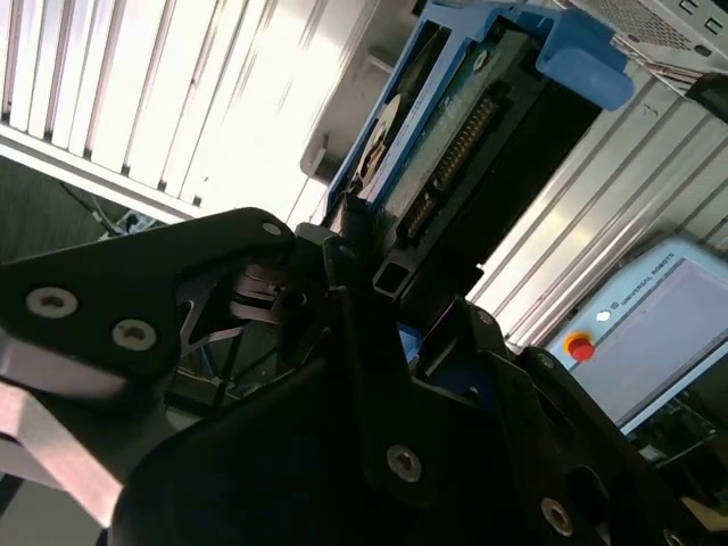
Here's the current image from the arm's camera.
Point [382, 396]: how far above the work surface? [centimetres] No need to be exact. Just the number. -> 42
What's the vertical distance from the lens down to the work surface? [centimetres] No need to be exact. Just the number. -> 47
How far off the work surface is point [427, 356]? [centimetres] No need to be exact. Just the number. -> 38
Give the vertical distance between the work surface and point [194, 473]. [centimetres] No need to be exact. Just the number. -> 44
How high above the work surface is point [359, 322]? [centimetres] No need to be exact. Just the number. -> 40
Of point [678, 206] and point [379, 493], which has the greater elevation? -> point [379, 493]
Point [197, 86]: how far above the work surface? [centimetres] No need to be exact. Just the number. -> 0
